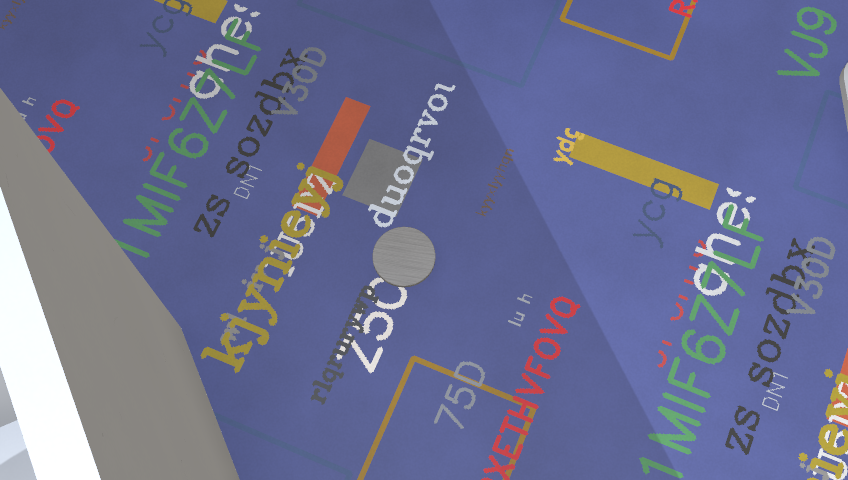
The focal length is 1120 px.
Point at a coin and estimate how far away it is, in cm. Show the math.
Position in the image: (403, 257)
Endpoints: (372, 257), (435, 257)
Span in pixels = 435 - 372 = 63 px
Actual span ≈ 2.4 cm
Distance = focal length * actual span / span in pixels = 1120 * 2.4 / 63 = 42.7 cm
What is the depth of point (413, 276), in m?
0.421
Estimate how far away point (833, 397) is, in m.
0.406
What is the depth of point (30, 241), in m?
0.203
